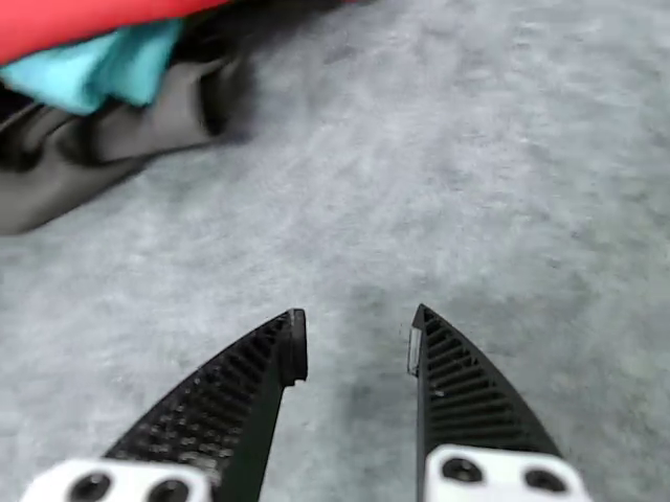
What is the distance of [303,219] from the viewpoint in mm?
158

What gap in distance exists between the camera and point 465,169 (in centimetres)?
15.2

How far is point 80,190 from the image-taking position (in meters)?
0.161

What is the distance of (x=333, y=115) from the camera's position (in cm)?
16.4

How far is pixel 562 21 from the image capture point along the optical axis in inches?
6.19

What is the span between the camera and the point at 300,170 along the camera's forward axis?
0.530 feet

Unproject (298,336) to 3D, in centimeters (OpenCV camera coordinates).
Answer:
(-0.6, 2.3, 12.1)

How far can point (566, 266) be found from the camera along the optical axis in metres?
0.140

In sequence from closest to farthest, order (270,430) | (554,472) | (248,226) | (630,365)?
(554,472), (270,430), (630,365), (248,226)

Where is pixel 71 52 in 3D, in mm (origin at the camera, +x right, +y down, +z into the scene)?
(-71, -54, 135)

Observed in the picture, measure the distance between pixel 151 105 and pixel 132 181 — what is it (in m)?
0.033

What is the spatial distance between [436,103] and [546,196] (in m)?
0.046

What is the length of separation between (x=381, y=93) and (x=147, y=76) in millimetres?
76

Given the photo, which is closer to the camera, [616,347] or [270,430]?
[270,430]

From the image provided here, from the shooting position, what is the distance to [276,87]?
17.0 centimetres

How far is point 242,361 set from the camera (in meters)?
0.107

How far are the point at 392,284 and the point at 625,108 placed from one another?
9.0 centimetres

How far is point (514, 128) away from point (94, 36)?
0.129 meters

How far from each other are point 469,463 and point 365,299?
7.6 cm

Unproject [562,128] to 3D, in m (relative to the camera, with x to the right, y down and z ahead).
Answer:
(0.075, -0.037, 0.149)

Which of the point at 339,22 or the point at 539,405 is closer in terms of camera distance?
the point at 539,405

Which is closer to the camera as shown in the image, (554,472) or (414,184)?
(554,472)

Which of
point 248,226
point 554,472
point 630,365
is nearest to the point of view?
point 554,472
